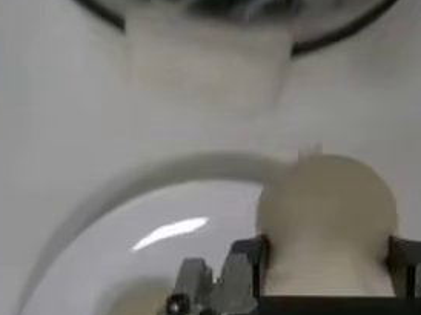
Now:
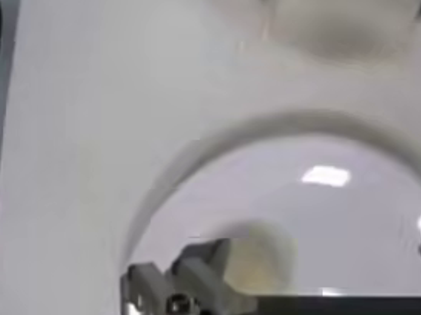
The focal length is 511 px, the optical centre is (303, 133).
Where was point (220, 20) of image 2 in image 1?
[119, 61]
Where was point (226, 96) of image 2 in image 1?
[127, 140]
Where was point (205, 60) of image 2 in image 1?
[103, 103]
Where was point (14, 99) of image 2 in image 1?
out of view
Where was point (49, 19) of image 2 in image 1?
out of view
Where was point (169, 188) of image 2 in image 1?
[65, 242]
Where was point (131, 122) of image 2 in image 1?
[21, 173]
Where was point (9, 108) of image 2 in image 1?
out of view
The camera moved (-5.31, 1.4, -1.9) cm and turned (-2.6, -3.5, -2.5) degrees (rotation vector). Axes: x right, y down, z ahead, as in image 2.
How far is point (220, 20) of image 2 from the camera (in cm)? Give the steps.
In image 1: (119, 61)
Lens distortion: small
Corrected for the turn = (119, 61) rotated by (2.6, 3.5, 2.5) degrees = (156, 32)
Disparity in x = 156 - 220 = -64 px
Pixels from centre = 156 - 303 = -147 px
Depth = (focal length · move right - pixels from centre · move ahead) / disparity = (511 · (-5.31) - (-147) · (-1.9)) / (-64) = (-2713.41 - 279.3) / (-64) = -2992.71 / (-64) = 46.8 cm
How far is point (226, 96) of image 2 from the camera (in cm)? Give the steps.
In image 1: (127, 140)
Lens distortion: small
Corrected for the turn = (127, 140) rotated by (2.6, 3.5, 2.5) degrees = (161, 110)
Disparity in x = 161 - 226 = -65 px
Pixels from centre = 161 - 303 = -142 px
Depth = (focal length · move right - pixels from centre · move ahead) / disparity = (511 · (-5.31) - (-142) · (-1.9)) / (-65) = (-2713.41 - 269.8) / (-65) = -2983.21 / (-65) = 45.9 cm
